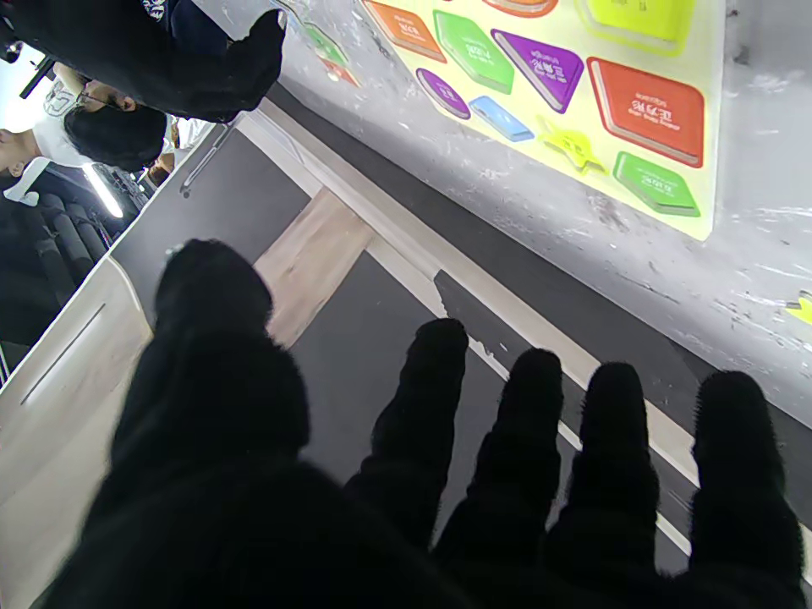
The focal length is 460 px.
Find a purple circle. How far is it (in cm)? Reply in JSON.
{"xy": [436, 87], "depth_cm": 30.0}
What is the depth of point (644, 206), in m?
0.249
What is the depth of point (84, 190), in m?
2.896
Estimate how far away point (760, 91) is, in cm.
13.9
